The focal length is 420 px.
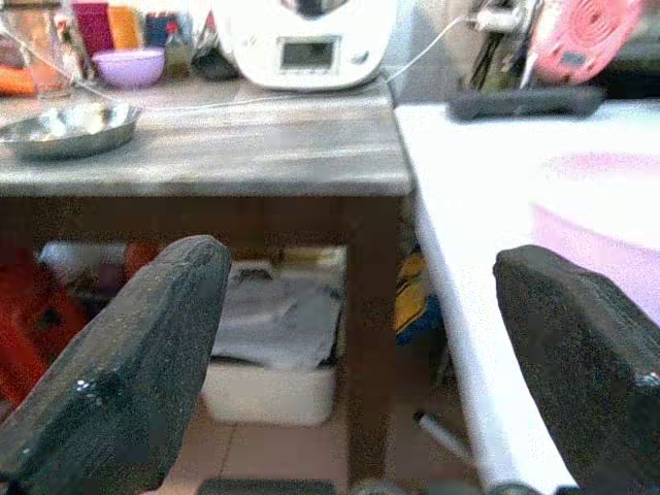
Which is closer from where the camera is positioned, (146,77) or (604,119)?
(604,119)

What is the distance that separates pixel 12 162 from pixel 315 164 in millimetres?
338

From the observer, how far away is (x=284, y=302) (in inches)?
36.90

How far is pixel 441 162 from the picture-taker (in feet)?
1.37

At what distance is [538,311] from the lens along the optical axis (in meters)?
0.08

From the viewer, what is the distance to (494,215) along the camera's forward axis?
308 millimetres

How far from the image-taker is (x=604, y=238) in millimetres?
159

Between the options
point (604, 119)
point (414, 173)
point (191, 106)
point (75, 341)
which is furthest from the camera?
point (191, 106)

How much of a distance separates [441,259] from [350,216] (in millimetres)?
154

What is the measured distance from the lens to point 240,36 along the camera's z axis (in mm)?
747

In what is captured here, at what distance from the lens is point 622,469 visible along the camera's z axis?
0.06 metres

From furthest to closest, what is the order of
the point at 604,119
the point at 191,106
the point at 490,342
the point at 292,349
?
the point at 292,349
the point at 191,106
the point at 604,119
the point at 490,342

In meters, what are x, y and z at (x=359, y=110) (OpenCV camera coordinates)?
(0.044, -0.194, 0.619)

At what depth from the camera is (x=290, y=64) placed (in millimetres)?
724

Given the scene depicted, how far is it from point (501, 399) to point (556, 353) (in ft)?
0.33

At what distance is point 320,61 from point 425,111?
8.67 inches

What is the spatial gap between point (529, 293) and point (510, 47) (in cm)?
76.4

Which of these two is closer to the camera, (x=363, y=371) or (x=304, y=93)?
(x=363, y=371)

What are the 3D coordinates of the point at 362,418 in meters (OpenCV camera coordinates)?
(0.048, 0.260, 0.607)

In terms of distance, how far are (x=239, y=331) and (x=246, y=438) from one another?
0.867 ft

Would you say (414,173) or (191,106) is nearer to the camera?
(414,173)

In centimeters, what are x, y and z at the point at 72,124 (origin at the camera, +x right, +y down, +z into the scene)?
(-33.2, -15.1, 53.6)

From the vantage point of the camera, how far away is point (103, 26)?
915 mm
